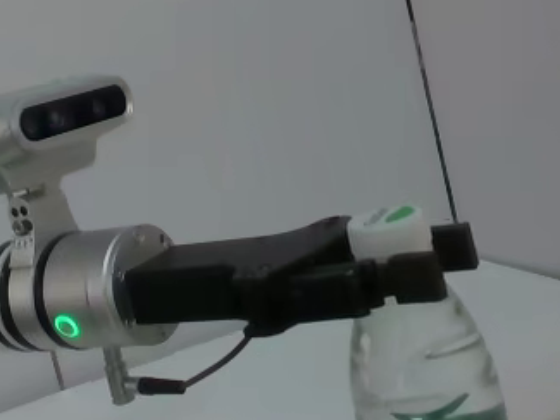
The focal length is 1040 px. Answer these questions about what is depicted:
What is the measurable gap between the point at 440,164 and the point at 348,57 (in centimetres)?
14.4

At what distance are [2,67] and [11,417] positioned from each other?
290mm

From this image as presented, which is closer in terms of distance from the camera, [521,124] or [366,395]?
[366,395]

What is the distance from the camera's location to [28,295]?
49.2cm

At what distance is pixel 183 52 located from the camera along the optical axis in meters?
0.925

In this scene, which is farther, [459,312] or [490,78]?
[490,78]

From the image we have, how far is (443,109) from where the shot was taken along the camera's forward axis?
3.301 feet

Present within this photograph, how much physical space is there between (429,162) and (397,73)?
0.315ft

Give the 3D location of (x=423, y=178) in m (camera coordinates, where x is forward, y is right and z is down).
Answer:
(1.035, 0.140, -0.032)

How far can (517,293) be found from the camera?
0.889 meters

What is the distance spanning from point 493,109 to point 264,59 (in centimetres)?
20.9

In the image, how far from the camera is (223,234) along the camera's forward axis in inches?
37.95

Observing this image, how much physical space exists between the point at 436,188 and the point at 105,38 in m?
0.362

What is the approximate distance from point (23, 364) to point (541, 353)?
432mm

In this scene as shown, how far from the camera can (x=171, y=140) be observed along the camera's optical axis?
3.058ft

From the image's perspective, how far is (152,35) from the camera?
911 millimetres

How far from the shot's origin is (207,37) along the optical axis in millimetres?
931

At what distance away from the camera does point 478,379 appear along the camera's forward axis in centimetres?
42.1

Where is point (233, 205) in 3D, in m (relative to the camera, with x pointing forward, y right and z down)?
(0.964, -0.043, -0.004)

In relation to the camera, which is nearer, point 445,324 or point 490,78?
point 445,324

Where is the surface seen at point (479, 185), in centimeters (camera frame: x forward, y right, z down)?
(99.4, 18.7, -2.4)
